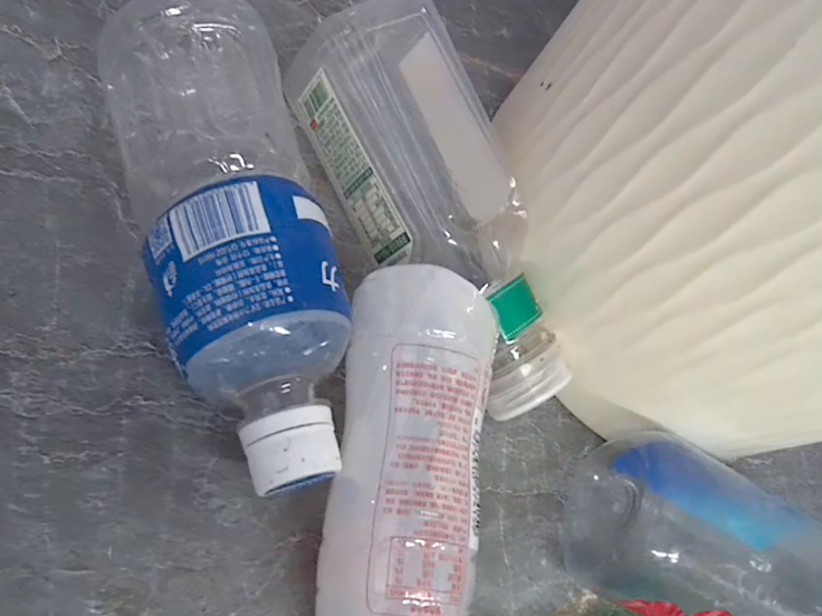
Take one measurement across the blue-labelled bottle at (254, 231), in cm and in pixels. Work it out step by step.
Real size: about 6.0 cm
Opposite edges: (144, 261), (324, 213)
Size in pixels = sqrt((324 - 144)^2 + (261 - 213)^2) = 186 px
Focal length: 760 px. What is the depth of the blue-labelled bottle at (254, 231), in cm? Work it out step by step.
Distance = focal length * real size / size in pixels = 760 * 6.0 / 186 = 24.5 cm
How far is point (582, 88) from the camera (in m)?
0.293
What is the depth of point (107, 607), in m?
0.246
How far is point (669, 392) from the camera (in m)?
0.313
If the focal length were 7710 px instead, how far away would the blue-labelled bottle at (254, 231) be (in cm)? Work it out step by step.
Distance = focal length * real size / size in pixels = 7710 * 6.0 / 186 = 248.7 cm
